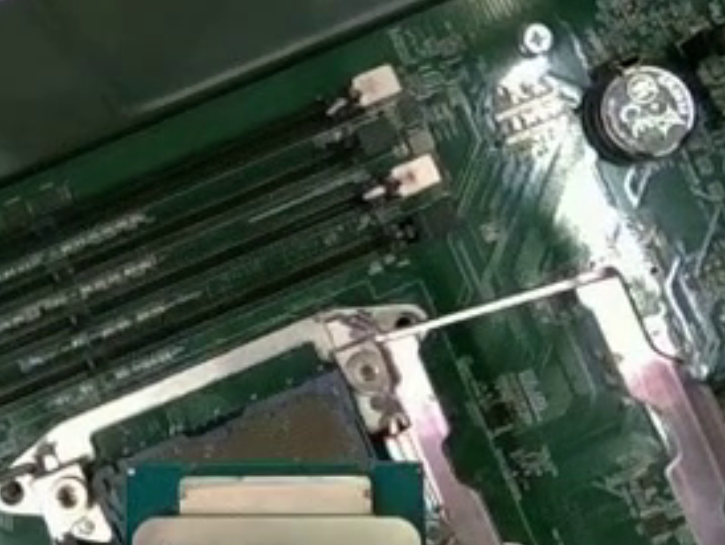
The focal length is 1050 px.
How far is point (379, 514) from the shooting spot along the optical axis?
16.0 centimetres

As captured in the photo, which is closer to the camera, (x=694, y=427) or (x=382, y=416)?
(x=694, y=427)

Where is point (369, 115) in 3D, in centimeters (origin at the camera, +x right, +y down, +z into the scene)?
(0.1, -3.5, 23.5)

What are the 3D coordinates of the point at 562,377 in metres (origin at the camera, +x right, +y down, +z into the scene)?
(0.043, 0.022, 0.241)

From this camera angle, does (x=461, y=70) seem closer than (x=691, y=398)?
No

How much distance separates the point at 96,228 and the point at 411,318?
7.2cm

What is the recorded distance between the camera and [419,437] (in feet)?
0.745

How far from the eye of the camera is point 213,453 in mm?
230

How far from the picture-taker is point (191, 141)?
230mm

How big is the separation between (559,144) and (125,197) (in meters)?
0.097

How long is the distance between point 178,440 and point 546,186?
0.098 meters

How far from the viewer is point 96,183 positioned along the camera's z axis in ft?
0.749

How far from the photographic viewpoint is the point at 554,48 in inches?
9.50

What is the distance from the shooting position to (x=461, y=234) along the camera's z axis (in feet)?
0.783

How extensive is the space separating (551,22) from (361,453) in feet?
0.344

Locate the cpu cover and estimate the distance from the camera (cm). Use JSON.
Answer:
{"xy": [604, 440], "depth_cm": 24.2}

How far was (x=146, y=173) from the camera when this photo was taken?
0.750 ft

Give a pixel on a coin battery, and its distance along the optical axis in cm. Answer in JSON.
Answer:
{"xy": [649, 107], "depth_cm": 23.8}
